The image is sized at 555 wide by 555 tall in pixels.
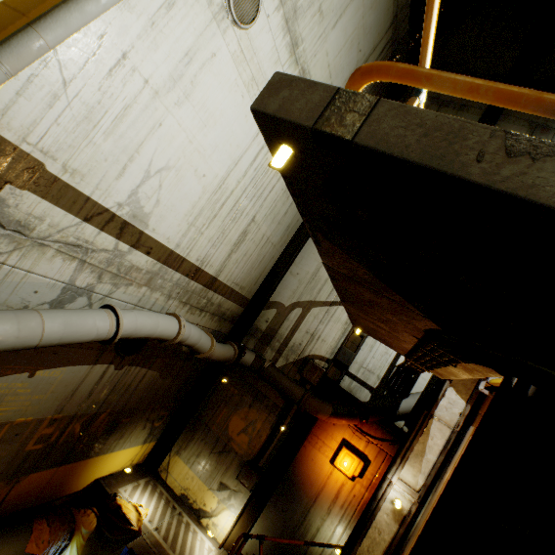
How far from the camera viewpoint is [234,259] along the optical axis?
8802 millimetres

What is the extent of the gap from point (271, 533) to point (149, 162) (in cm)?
979

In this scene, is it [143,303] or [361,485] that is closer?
[143,303]

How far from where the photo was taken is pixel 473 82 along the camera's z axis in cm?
125

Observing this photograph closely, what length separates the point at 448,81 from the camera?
1.29 metres

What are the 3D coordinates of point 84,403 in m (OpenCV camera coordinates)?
(-4.17, 2.71, 6.85)

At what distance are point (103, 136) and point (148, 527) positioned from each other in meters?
9.11

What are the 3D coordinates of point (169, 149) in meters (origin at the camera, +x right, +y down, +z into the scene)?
(-1.90, -2.25, 5.56)

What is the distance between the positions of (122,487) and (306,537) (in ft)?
17.1

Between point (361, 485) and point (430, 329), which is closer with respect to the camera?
point (430, 329)

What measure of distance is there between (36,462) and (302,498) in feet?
21.2

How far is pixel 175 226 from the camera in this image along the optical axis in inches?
256

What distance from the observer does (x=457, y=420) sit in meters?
6.00

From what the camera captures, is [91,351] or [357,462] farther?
[357,462]

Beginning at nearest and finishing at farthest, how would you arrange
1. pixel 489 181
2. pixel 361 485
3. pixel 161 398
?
1. pixel 489 181
2. pixel 361 485
3. pixel 161 398

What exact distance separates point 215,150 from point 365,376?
7.24 metres

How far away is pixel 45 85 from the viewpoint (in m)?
3.83

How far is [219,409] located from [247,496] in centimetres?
255

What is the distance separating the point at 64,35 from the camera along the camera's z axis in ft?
11.0

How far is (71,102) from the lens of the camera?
4110 millimetres

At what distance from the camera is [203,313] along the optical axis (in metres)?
8.87

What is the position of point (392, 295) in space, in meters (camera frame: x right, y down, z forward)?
(1.03, 0.16, 2.77)

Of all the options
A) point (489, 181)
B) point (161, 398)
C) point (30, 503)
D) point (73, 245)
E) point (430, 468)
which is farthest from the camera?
point (161, 398)
